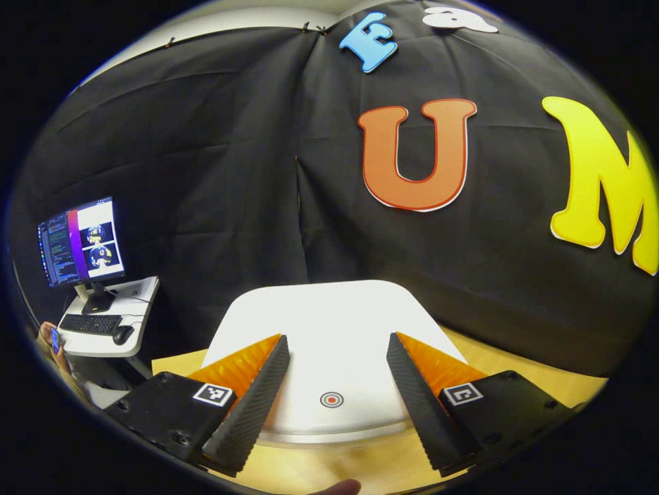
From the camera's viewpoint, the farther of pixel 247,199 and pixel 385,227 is pixel 247,199.
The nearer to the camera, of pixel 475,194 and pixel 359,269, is pixel 475,194.
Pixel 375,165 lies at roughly 18.5 inches from the camera.
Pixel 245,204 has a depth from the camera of 26.7 inches.
